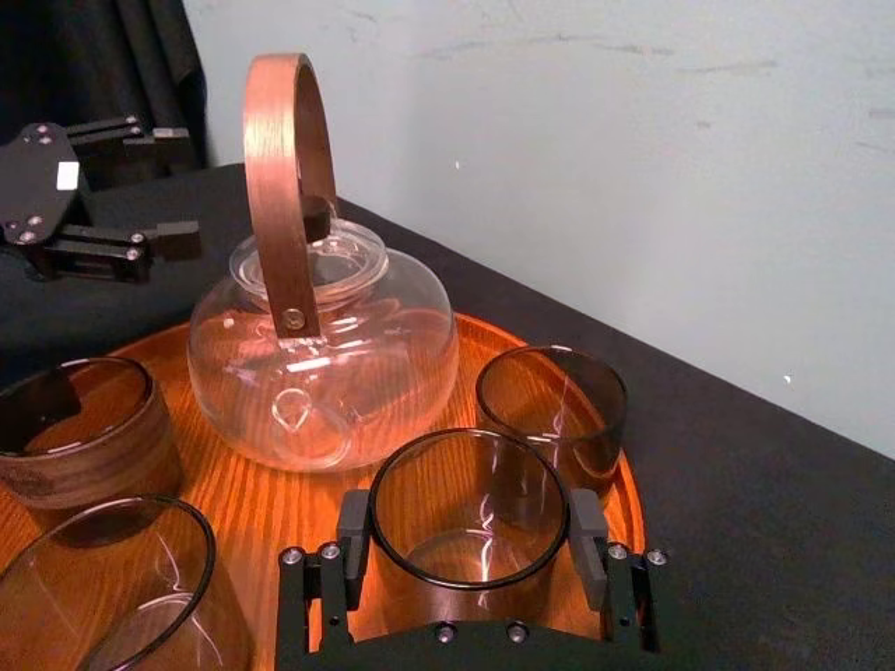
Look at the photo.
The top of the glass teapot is 18.1 cm above the tabletop.
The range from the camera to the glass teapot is 24.2 cm.
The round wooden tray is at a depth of 26.0 cm.
